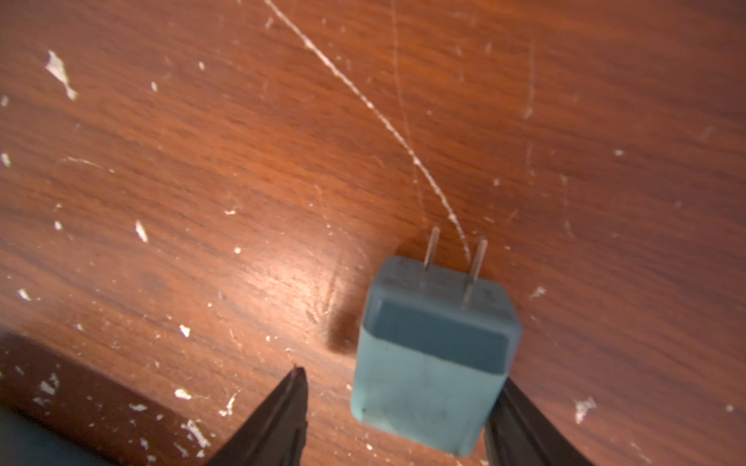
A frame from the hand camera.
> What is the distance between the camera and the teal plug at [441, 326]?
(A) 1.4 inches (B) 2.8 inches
(B) 2.8 inches
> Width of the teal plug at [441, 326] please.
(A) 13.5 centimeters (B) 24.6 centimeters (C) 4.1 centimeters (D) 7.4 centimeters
(C) 4.1 centimeters
